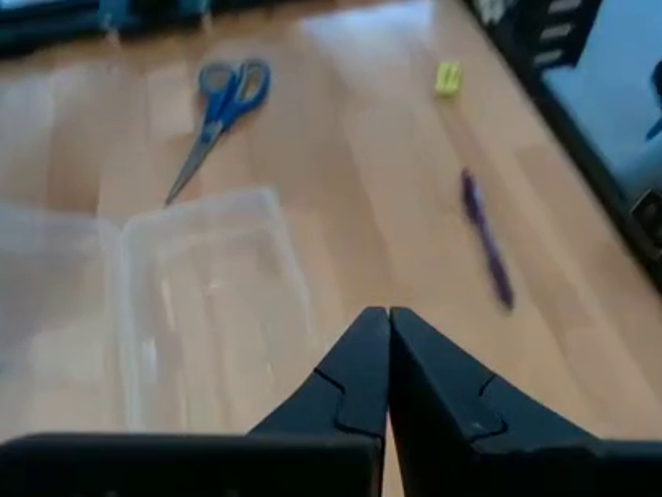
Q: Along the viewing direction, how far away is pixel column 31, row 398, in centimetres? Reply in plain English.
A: Close to 38.4cm.
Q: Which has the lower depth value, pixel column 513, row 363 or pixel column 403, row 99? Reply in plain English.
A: It looks like pixel column 513, row 363 is nearer.
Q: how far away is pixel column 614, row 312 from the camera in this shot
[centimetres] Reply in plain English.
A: That's 39.3cm.
